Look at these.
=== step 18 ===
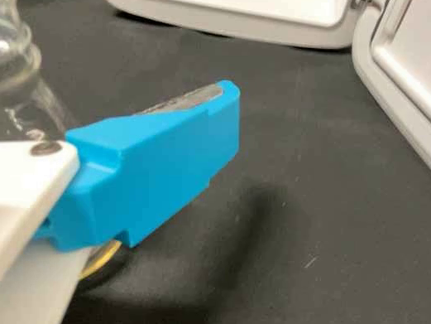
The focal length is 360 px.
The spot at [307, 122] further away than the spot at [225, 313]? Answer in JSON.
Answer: {"result": true}
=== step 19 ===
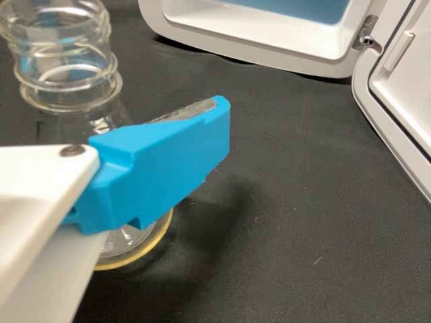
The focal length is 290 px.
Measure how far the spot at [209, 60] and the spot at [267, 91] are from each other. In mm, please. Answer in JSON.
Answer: {"result_mm": 82}
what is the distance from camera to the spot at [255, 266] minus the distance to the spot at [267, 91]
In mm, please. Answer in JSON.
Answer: {"result_mm": -129}
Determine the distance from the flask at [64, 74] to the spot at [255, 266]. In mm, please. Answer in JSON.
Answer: {"result_mm": 154}
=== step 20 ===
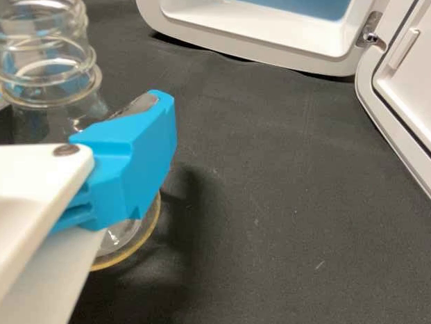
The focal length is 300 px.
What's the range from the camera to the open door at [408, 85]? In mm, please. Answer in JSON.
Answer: {"result_mm": 258}
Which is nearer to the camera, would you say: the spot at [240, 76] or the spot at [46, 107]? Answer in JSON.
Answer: {"result": "spot at [46, 107]"}
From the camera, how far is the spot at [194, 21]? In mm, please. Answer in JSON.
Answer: {"result_mm": 339}
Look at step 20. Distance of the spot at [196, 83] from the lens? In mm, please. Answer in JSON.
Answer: {"result_mm": 313}
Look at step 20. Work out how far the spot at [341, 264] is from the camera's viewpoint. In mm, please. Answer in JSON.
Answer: {"result_mm": 198}
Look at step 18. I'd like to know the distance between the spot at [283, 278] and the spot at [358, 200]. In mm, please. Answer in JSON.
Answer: {"result_mm": 77}
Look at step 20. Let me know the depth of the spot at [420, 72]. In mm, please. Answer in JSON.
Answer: {"result_mm": 247}
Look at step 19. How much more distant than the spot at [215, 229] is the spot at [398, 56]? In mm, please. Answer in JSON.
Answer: {"result_mm": 55}
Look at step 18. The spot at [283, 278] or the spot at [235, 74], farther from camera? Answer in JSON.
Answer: {"result": "spot at [235, 74]"}
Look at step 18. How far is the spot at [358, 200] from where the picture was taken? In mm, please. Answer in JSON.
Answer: {"result_mm": 232}
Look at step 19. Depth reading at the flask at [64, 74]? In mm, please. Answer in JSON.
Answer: {"result_mm": 107}
